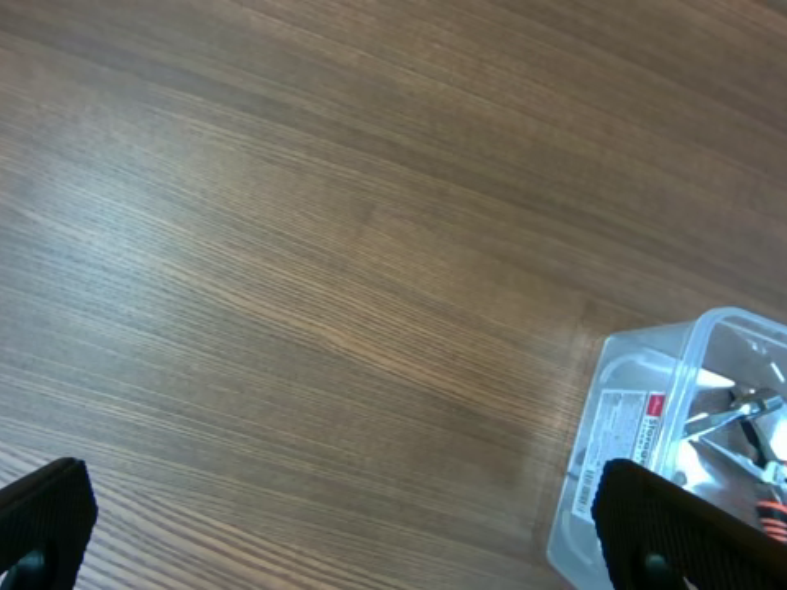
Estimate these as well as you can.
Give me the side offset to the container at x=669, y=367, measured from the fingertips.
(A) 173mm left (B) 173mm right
B
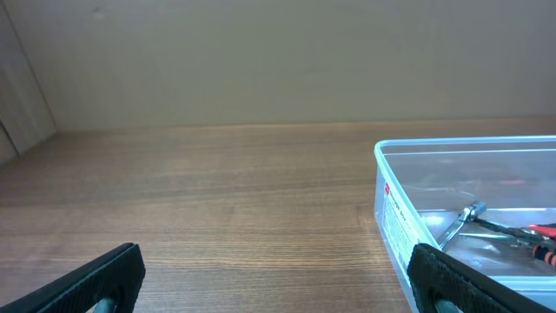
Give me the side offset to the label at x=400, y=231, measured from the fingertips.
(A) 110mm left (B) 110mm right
B
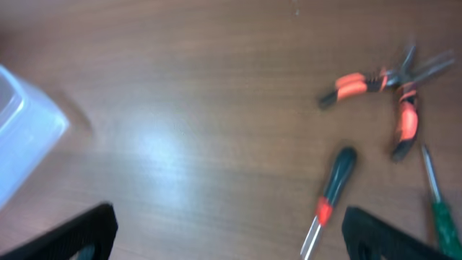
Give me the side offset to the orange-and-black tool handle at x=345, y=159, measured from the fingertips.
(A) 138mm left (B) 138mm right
B
